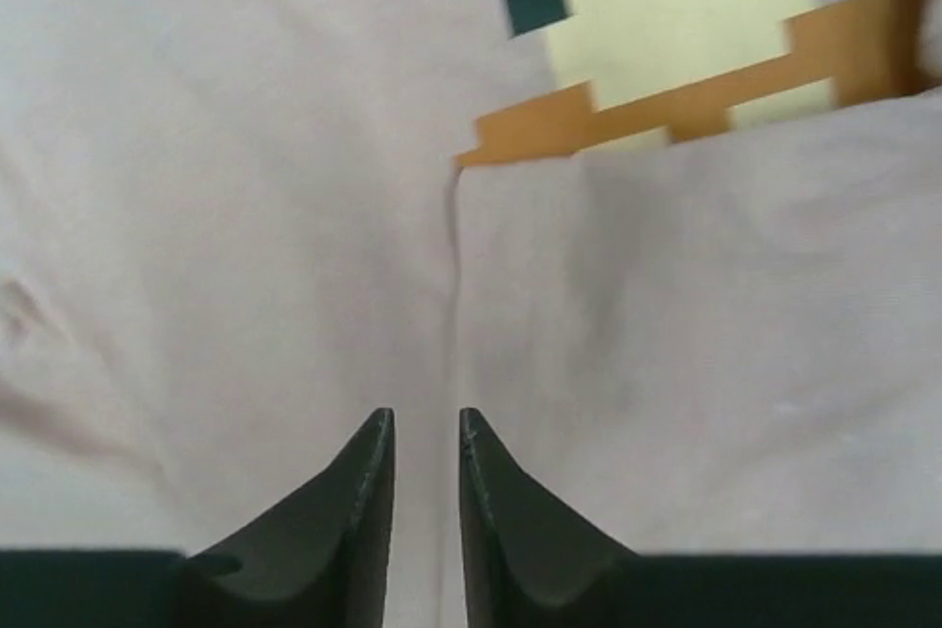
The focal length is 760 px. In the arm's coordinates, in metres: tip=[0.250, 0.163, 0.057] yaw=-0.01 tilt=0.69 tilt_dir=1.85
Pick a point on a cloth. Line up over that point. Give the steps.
Cloth: at (203, 81)
Going straight down, the gripper lands at: (465, 369)
Gap right in the image ≈ -0.067 m
Gap up in the image ≈ 0.070 m
Image right, in the arm's axes = (cos(yaw), sin(yaw)) = (cos(-0.01), sin(-0.01)) = (1.000, -0.010)
Image up, in the arm's axes = (-sin(yaw), cos(yaw)) = (0.010, 1.000)
Move = gap right * image right + gap up * image up = -0.067 * (1.000, -0.010) + 0.070 * (0.010, 1.000) = (-0.066, 0.071) m
New position = tip + move = (0.250, 0.163) + (-0.066, 0.071) = (0.184, 0.234) m
Distance to move = sqrt((-0.066)^2 + 0.071^2) = 0.097 m
Already lined up (within 0.02 m)? 0.097 >= 0.02, so no
